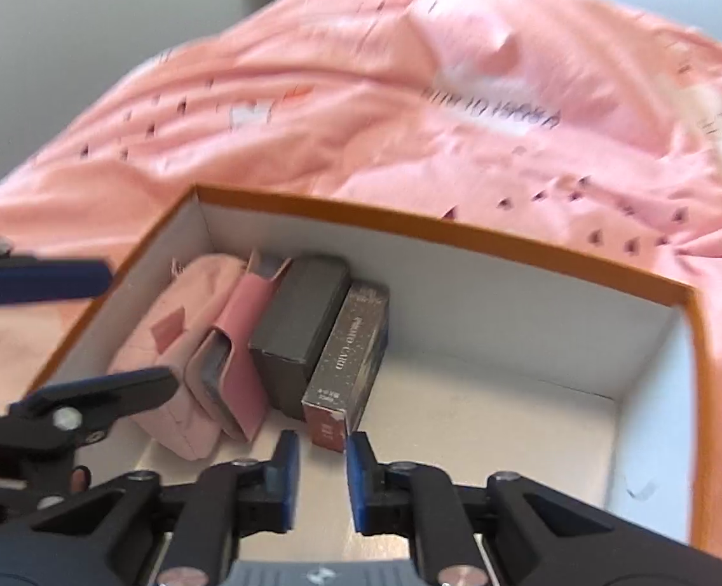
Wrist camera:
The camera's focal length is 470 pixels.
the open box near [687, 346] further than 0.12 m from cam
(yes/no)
yes

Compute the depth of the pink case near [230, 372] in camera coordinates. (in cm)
approx. 23.8 cm

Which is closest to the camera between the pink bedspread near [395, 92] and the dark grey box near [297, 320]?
the dark grey box

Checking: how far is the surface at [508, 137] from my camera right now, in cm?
approx. 46.1 cm

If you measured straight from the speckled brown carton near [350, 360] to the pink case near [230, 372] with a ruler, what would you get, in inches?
approx. 2.5 in

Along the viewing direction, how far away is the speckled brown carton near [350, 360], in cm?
approx. 25.2 cm

